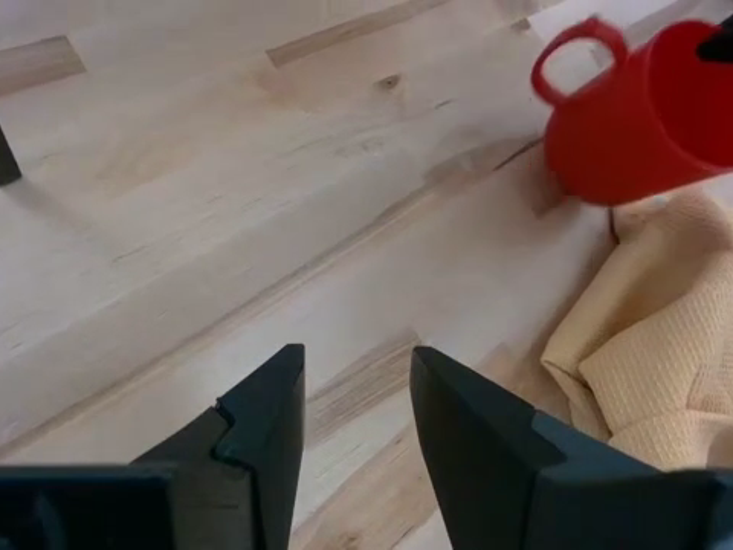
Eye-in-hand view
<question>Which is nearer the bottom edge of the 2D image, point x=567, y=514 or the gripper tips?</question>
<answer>Point x=567, y=514</answer>
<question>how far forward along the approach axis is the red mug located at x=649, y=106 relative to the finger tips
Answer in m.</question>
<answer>0.176 metres</answer>
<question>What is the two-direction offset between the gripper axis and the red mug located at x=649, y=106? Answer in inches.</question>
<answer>Right by 6.5 inches and up by 2.1 inches</answer>
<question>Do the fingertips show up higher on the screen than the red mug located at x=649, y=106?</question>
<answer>No</answer>
